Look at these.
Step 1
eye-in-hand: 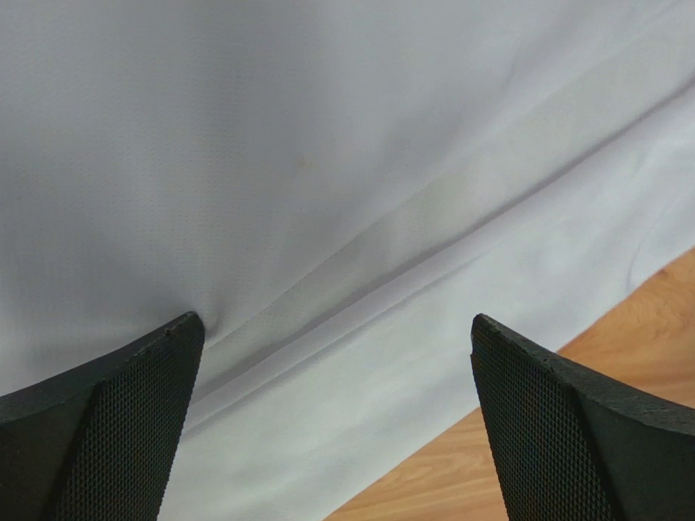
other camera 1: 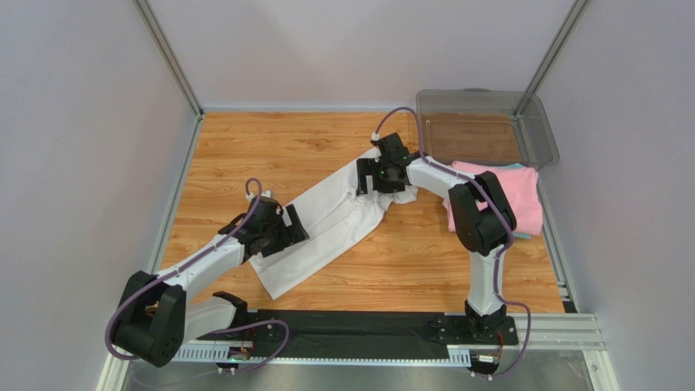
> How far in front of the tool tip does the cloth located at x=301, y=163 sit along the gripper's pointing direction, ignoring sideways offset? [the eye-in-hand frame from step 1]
3.8 centimetres in the pointing direction.
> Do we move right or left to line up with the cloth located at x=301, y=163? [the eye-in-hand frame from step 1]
Left, as far as I can tell.
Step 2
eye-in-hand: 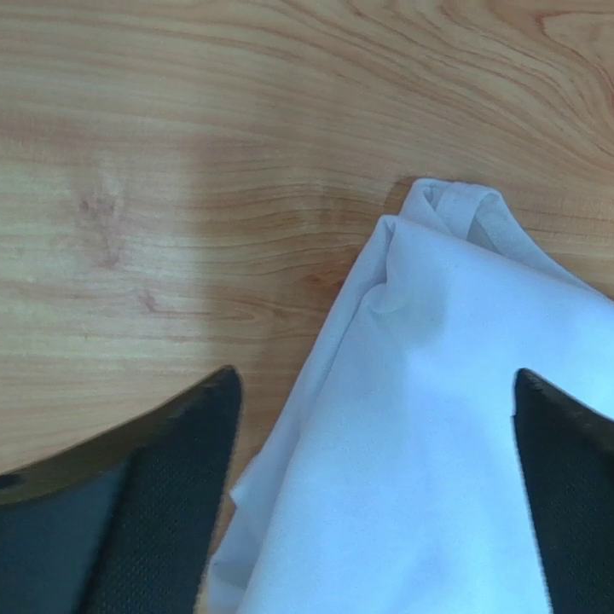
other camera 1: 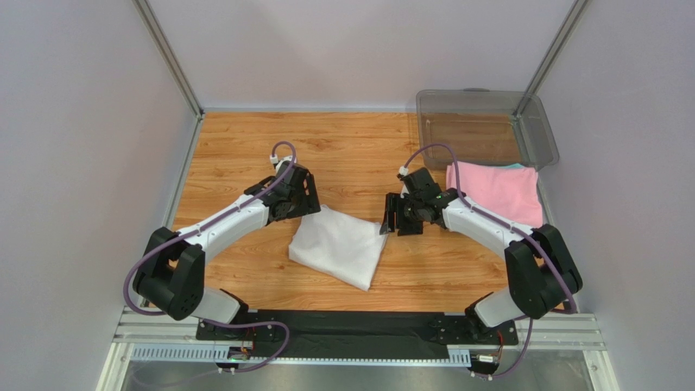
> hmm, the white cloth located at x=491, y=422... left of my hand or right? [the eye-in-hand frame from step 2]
Confirmed: right.
